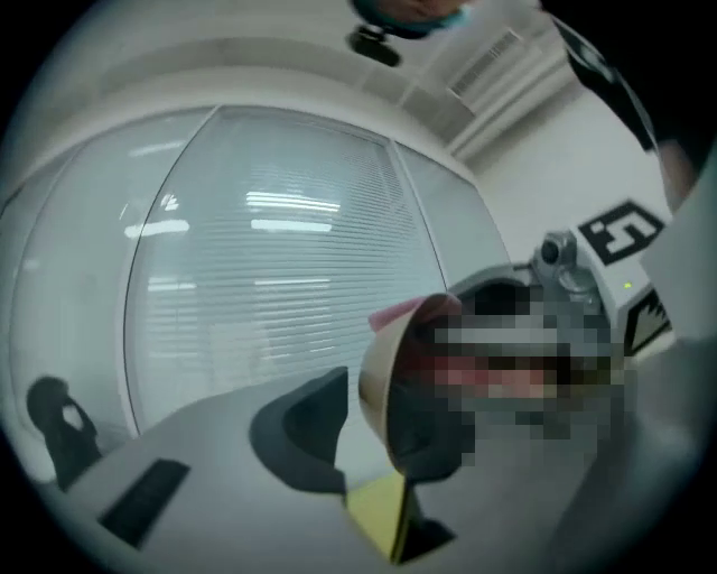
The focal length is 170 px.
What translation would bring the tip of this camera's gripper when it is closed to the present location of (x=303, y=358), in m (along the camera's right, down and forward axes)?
(-0.148, 0.127, 0.282)

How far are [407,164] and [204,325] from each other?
1317 millimetres

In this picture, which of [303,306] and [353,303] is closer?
[303,306]

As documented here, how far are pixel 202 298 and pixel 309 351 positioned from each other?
0.302 metres

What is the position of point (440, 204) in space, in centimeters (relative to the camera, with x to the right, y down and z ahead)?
(51.3, -51.4, 94.3)

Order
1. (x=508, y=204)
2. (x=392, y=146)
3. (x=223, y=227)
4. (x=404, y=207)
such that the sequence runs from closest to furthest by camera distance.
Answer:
1. (x=223, y=227)
2. (x=404, y=207)
3. (x=392, y=146)
4. (x=508, y=204)

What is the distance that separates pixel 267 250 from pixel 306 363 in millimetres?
325

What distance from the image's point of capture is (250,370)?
1.084 ft

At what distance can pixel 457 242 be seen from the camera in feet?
2.845

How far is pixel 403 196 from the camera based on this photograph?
809mm

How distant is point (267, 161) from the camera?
1.759ft

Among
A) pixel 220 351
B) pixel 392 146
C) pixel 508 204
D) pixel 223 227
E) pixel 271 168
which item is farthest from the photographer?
pixel 508 204

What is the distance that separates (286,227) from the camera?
48.5 centimetres

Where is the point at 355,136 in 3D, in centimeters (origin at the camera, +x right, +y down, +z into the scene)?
(-2.2, -94.1, 85.4)

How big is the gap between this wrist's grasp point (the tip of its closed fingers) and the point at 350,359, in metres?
0.363

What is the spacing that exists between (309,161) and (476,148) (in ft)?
5.579

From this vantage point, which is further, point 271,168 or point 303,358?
point 271,168

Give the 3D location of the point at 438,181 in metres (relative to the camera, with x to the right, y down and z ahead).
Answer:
(0.599, -0.795, 1.089)

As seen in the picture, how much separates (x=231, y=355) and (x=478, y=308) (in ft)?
1.536

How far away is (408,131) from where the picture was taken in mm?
1256

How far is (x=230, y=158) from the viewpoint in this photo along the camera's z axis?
469 millimetres

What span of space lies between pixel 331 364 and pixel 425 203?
3.028 ft

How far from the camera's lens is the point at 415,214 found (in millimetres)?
782

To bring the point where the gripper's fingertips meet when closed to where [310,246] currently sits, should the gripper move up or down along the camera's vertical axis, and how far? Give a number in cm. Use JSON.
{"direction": "up", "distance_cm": 17.7}

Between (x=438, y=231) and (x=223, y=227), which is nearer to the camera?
(x=223, y=227)

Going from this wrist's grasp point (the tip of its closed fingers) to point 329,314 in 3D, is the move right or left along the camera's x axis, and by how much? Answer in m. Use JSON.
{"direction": "left", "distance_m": 0.089}

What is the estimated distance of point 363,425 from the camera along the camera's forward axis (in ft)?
1.281
